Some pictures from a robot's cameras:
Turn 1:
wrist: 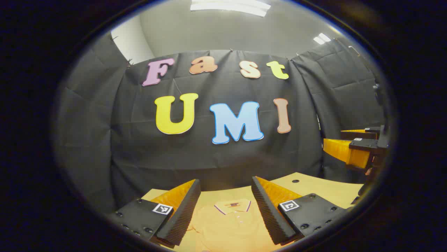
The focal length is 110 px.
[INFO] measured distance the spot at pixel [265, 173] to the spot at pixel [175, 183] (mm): 589
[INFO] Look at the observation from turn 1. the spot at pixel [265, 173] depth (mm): 635
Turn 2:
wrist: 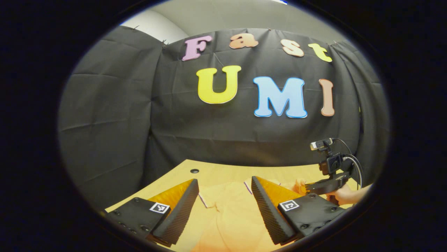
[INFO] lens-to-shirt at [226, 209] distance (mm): 321
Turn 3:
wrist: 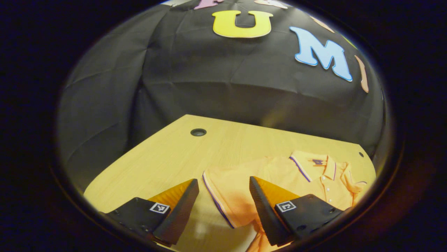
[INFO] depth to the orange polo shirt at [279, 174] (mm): 213
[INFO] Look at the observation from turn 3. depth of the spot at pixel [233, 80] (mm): 463
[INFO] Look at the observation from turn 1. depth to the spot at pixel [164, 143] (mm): 615
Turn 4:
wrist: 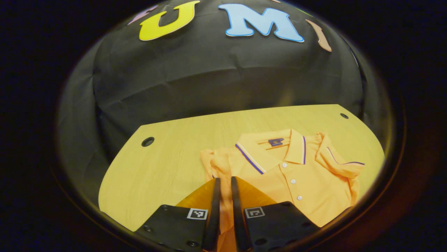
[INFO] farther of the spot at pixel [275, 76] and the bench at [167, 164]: spot at pixel [275, 76]
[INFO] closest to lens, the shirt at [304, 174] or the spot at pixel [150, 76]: shirt at [304, 174]
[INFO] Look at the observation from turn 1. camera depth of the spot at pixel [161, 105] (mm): 624
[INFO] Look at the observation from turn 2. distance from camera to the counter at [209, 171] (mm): 657
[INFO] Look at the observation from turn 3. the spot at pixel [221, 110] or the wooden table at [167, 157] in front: wooden table at [167, 157]
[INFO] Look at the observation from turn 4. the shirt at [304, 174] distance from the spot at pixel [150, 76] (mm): 651
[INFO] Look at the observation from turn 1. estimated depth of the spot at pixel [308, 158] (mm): 594
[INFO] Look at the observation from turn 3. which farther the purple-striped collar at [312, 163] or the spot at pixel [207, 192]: purple-striped collar at [312, 163]
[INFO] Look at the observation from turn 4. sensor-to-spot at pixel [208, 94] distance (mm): 443
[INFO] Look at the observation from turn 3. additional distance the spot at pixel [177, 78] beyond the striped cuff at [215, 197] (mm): 358
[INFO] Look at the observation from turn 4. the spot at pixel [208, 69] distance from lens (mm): 381
